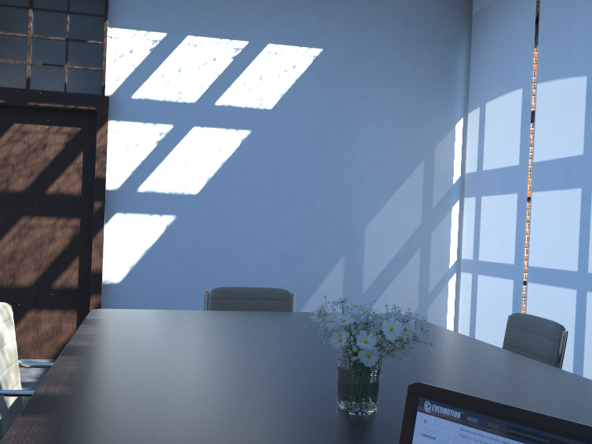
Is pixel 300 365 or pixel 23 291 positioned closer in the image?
pixel 300 365

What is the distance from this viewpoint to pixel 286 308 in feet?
14.0

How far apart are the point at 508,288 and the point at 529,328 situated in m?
2.94

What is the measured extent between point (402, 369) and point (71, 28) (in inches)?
202

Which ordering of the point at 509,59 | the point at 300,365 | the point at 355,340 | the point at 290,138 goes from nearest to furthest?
1. the point at 355,340
2. the point at 300,365
3. the point at 509,59
4. the point at 290,138

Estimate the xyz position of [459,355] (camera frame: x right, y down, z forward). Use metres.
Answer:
(0.66, 0.54, 2.77)

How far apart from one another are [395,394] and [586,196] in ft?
11.9

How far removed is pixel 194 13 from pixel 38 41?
143 cm

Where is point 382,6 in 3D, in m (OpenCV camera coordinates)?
(0.87, -2.16, 7.02)

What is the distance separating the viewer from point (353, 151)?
22.8 ft

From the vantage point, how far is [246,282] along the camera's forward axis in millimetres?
6723

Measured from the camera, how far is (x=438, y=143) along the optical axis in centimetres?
713

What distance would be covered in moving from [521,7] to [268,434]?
5528 mm

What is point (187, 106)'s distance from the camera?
6.61m

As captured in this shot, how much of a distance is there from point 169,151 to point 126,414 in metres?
5.05

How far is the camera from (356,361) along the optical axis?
1813 millimetres

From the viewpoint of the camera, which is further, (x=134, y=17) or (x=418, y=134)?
(x=418, y=134)

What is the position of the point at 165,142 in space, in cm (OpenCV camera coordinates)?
(-123, -75, 657)

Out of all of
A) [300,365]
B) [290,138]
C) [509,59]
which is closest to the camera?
[300,365]

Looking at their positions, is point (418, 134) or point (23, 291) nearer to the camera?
point (23, 291)

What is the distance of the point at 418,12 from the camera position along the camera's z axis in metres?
7.09

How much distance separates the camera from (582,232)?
5.11 meters

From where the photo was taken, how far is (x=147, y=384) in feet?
6.72
